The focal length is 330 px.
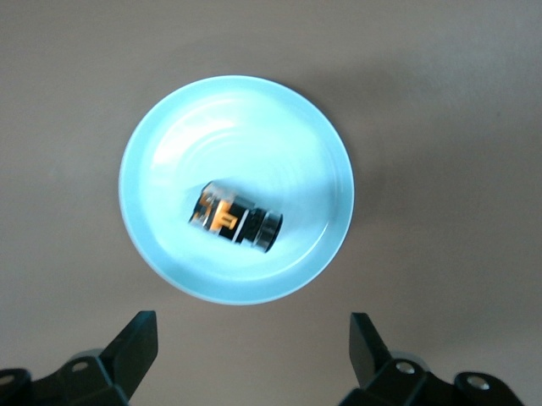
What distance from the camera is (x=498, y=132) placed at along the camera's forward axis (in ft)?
0.854

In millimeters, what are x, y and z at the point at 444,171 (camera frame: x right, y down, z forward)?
(140, -29, 269)

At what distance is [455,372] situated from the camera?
0.319 metres

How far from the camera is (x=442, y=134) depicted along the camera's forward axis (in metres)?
0.261

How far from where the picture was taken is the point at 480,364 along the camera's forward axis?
317 mm

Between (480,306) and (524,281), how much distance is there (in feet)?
0.144

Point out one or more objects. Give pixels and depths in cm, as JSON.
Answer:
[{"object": "switch", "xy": [235, 219], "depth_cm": 24.2}, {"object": "blue plate", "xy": [161, 143], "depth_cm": 25.7}]

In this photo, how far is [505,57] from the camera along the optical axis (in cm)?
24.6

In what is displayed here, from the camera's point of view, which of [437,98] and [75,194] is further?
[75,194]

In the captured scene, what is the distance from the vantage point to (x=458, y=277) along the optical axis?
0.962 ft

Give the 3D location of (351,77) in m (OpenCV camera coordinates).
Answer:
(0.059, -0.100, 0.251)

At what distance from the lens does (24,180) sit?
0.275 meters

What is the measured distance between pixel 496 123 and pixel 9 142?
1.294 ft

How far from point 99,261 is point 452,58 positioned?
0.338 meters

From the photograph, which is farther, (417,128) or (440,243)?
(440,243)

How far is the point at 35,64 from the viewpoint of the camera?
0.826 feet

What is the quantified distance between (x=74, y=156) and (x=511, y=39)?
35.2cm
